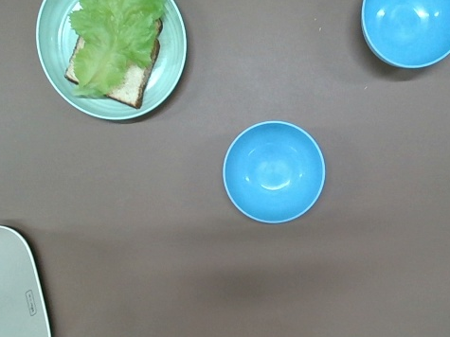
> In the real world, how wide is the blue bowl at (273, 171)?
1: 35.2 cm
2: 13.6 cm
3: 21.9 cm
2: 13.6 cm
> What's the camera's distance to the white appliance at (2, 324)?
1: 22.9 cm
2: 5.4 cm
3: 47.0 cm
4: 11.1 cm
3: 47.0 cm
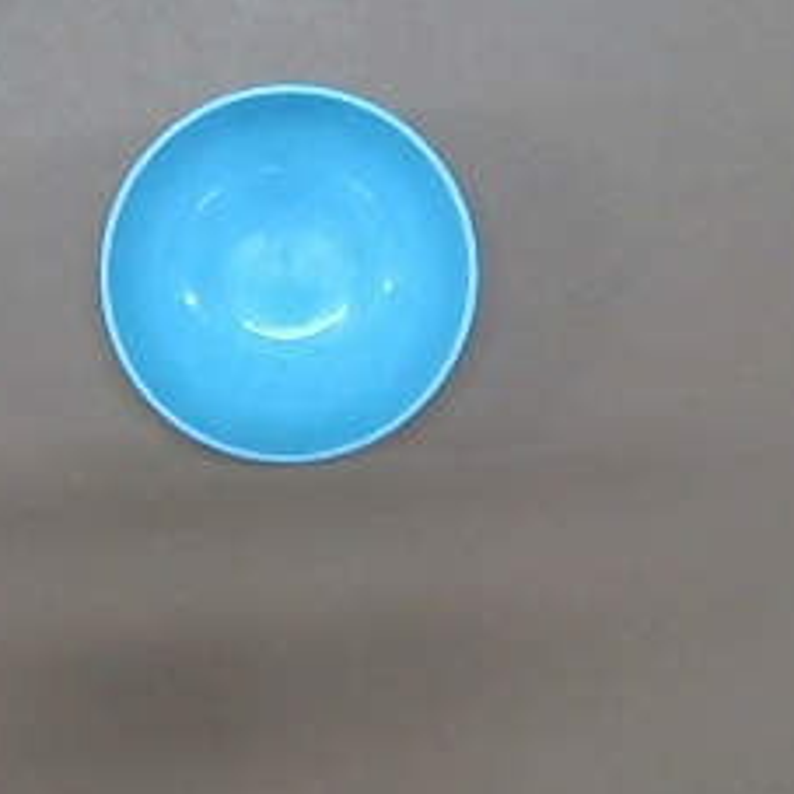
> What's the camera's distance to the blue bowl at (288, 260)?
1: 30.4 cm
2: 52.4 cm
2: 52.4 cm
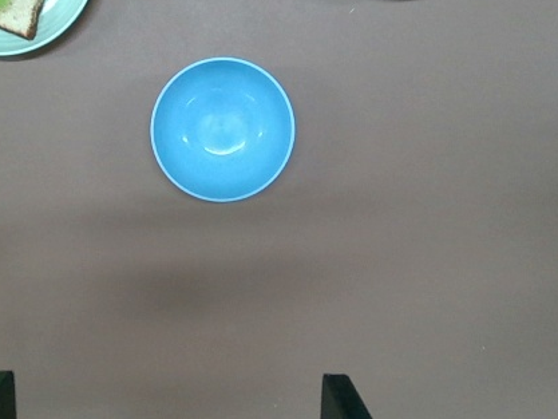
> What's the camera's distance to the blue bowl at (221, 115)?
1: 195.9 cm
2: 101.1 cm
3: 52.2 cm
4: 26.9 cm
3: 52.2 cm
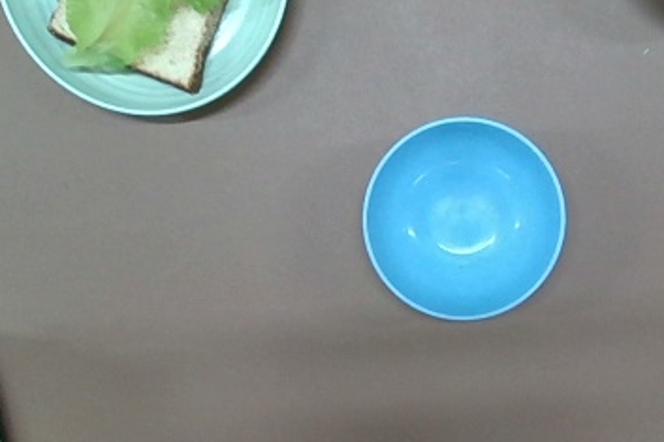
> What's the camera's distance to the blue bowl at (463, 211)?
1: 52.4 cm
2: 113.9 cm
1: 52.4 cm
